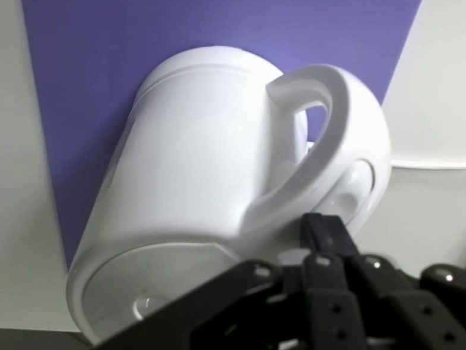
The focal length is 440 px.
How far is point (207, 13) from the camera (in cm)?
29.1
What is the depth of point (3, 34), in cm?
30.6
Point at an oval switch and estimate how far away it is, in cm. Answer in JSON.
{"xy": [351, 193], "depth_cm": 17.5}
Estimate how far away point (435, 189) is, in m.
0.378
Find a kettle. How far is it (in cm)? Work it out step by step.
Pixel: (183, 157)
Opposite edges: (88, 219), (375, 98)
Apparent size = √((375 - 88)² + (219 - 98)²) = 311 px
Actual size ≈ 14.5 cm
Depth = focal length × actual size / apparent size = 440 × 14.5 / 311 = 20.5 cm
